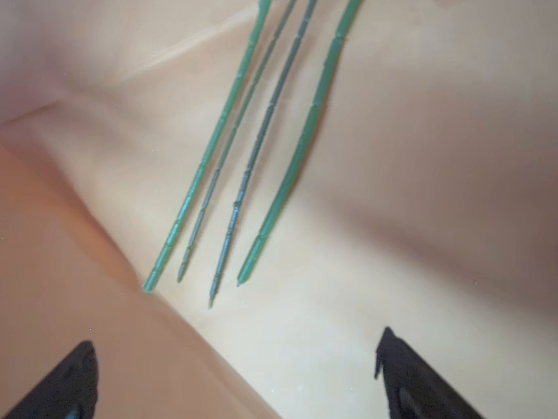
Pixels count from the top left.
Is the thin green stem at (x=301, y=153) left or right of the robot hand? right
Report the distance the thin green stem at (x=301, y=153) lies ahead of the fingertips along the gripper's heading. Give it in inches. ~4.3in
